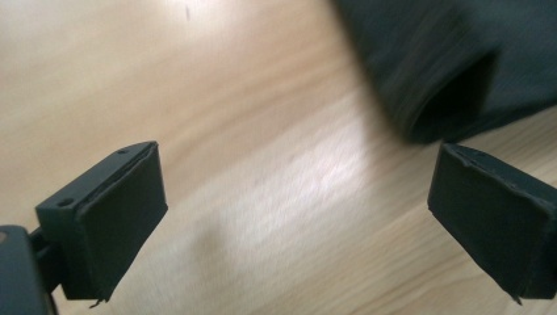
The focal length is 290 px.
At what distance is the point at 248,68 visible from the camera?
157 mm

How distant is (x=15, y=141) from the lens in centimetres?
14.3

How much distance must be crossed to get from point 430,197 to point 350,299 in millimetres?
47

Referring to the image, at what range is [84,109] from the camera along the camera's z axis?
15.0 cm

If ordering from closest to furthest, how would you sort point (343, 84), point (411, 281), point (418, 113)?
point (411, 281)
point (418, 113)
point (343, 84)

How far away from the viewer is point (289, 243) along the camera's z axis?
0.113 meters

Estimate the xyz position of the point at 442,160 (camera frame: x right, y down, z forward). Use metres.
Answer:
(0.049, 0.001, 0.084)

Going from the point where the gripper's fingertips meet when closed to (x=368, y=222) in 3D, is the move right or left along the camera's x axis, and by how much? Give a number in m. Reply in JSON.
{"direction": "right", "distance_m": 0.026}

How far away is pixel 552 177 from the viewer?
0.390 ft

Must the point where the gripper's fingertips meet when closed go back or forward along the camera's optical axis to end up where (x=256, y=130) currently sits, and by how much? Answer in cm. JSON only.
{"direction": "forward", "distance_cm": 2.6}

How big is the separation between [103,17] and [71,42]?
0.026 meters

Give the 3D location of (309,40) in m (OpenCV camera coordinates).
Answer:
(0.019, -0.068, 0.165)

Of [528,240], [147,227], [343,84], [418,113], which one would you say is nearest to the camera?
[528,240]

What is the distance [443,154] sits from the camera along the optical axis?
0.084 m

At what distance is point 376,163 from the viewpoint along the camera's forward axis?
0.127 metres

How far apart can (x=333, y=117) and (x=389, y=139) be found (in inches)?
1.12

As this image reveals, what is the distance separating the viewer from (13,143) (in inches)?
5.60

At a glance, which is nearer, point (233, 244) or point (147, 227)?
point (147, 227)

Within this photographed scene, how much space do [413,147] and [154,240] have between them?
0.120 m

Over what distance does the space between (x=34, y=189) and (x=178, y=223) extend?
72 mm

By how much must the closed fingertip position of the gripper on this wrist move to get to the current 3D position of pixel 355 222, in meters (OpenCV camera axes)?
(0.021, 0.020, 0.003)

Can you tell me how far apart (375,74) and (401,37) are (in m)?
0.022

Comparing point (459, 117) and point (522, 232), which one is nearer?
point (522, 232)

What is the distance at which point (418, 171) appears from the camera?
124 millimetres

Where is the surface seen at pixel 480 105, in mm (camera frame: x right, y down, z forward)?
(93, -24, 130)

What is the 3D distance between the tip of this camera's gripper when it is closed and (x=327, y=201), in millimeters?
18

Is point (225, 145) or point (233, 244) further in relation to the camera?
point (225, 145)
